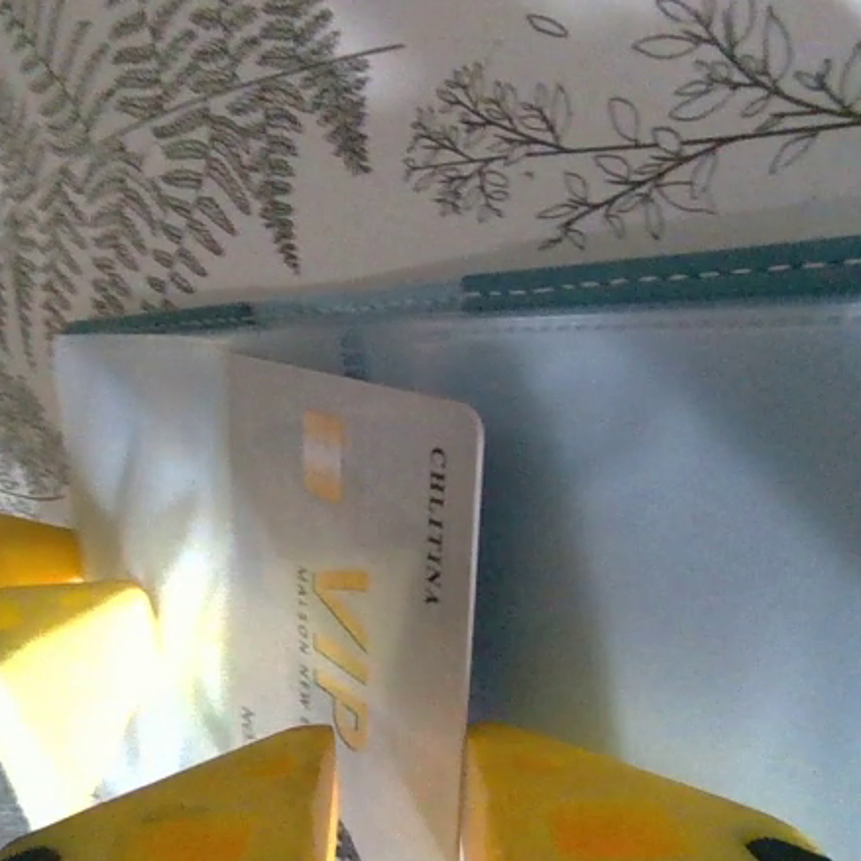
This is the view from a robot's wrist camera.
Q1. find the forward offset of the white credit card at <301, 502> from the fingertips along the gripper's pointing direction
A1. 0.9 in

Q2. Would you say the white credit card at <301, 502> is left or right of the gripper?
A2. left

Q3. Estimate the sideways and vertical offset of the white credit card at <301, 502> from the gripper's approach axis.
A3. 0.5 in to the left, 0.9 in up

